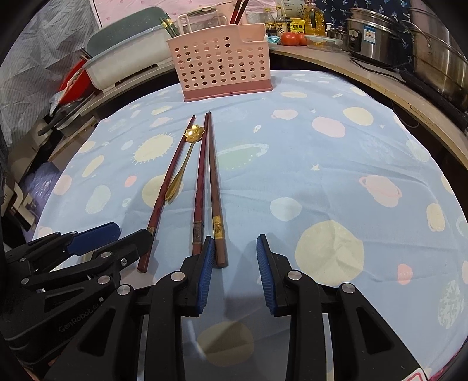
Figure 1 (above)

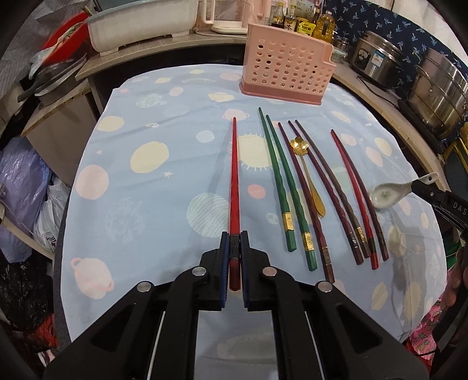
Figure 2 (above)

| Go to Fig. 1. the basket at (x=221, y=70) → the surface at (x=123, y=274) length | 34.2 cm |
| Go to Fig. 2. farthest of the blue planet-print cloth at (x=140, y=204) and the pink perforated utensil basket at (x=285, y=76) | The pink perforated utensil basket |
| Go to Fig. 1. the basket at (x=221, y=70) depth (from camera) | 27.4 cm |
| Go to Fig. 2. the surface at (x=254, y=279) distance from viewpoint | 7.1 cm |
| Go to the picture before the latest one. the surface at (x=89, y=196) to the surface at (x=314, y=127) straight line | 31.7 cm |
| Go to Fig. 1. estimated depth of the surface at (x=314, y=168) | 16.2 cm |
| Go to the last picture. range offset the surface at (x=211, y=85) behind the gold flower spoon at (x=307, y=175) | 10.5 cm |
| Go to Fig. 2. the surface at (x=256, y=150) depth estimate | 22.7 cm |
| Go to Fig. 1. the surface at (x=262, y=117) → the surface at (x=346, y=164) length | 13.0 cm |
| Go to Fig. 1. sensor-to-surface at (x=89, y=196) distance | 19.3 cm |
